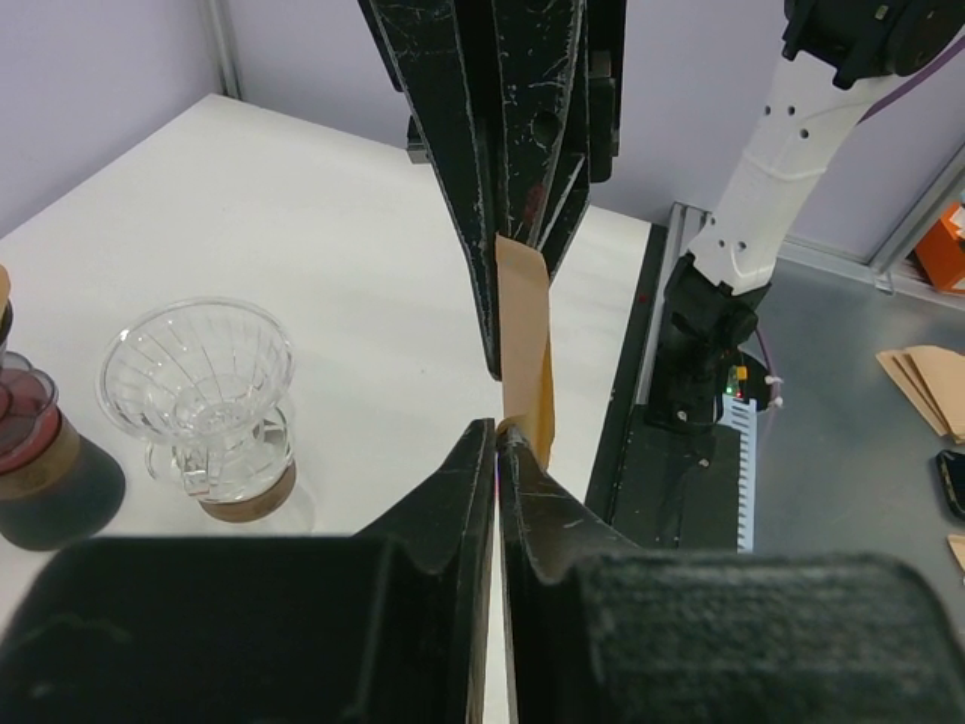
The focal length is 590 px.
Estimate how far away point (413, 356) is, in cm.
63.1
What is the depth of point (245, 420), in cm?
32.5
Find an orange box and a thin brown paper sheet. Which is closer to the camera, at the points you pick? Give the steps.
Orange box: pixel (940, 249), depth ≈ 79.8 cm
Thin brown paper sheet: pixel (523, 279), depth ≈ 17.4 cm
Depths: 17.4 < 79.8
Closer: thin brown paper sheet
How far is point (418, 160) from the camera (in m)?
0.23
